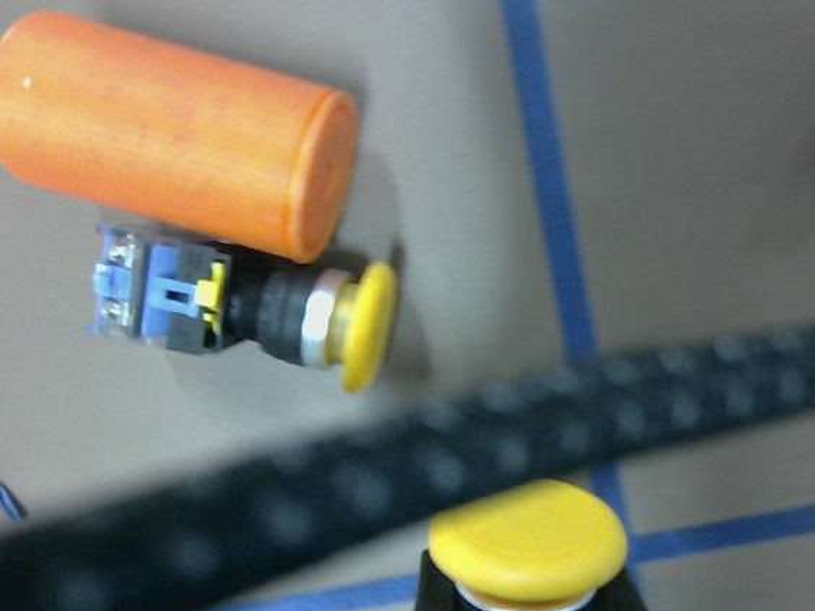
> If the image were spun half a turn in its own plane, would the orange cylinder at <213, 145> lie to the left or right of the yellow button at <544, 540>? Return JSON.
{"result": "right"}
> If the photo were mistakenly rotated 180 degrees and then flipped left-to-right, which side of centre would the yellow button at <544, 540> be on, left or right? Return JSON.
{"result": "right"}
> If you scatter-plot the objects' pixel coordinates on matplotlib's default y-up axes without inverting them, which of the yellow button at <544, 540> or the orange cylinder at <213, 145> is plotted lower? Return JSON.
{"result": "the orange cylinder"}
> To set a sponge in the opposite half of the image from the orange cylinder at <213, 145>, should the robot put it in the right or left half? Return JSON.
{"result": "right"}
